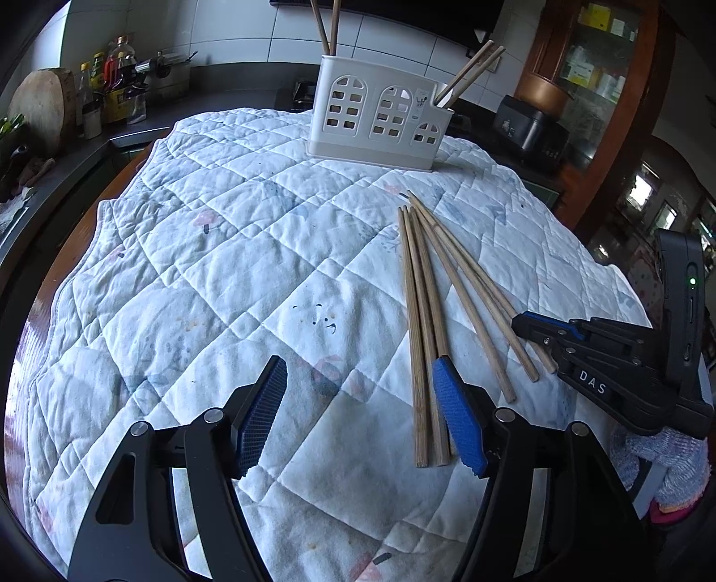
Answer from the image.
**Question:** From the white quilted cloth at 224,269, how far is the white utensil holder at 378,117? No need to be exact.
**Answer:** The real-world distance between the white quilted cloth at 224,269 and the white utensil holder at 378,117 is approximately 27 centimetres.

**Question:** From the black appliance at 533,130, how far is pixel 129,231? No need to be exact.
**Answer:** The real-world distance between the black appliance at 533,130 and pixel 129,231 is approximately 116 centimetres.

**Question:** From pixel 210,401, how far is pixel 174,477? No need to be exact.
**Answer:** The real-world distance between pixel 210,401 and pixel 174,477 is approximately 5 centimetres.

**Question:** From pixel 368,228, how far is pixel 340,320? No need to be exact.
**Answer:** The real-world distance between pixel 368,228 and pixel 340,320 is approximately 11 centimetres.

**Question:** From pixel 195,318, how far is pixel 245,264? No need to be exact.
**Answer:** The real-world distance between pixel 195,318 and pixel 245,264 is approximately 6 centimetres.

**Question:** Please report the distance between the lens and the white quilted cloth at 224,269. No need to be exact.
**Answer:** Measured from the camera, the white quilted cloth at 224,269 is 18 centimetres away.

